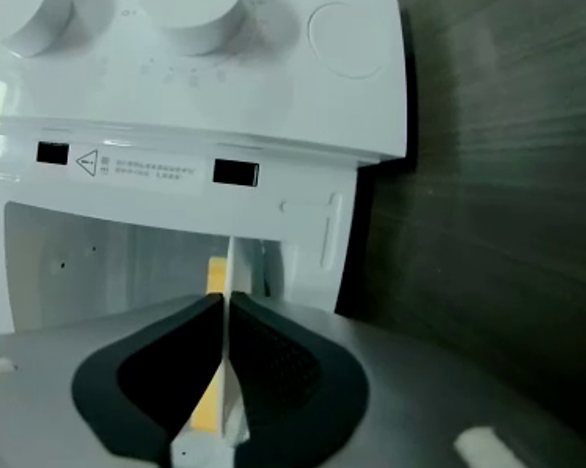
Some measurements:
1. Find the distance between the open white microwave near (190, 51) and the camera.
6.1 cm
2. Find the distance between the spot at (380, 300) and the camera.
14.1 cm
3. Find the distance between the spot at (327, 252) and the camera.
13.6 cm
